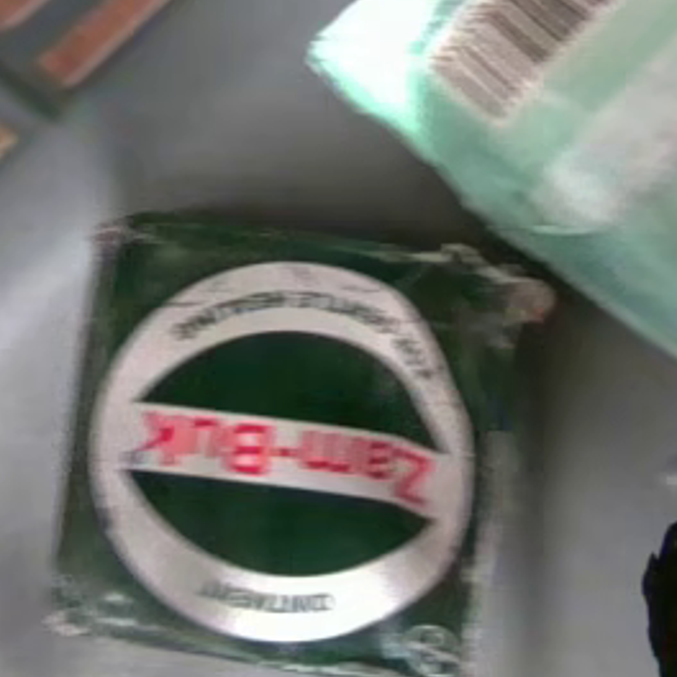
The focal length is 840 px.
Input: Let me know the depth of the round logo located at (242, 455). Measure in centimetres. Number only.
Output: 12.3
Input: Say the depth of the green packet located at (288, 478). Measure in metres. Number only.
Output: 0.123
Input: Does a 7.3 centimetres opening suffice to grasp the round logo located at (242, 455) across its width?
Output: yes
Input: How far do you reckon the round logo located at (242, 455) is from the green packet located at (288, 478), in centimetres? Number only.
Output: 0.8
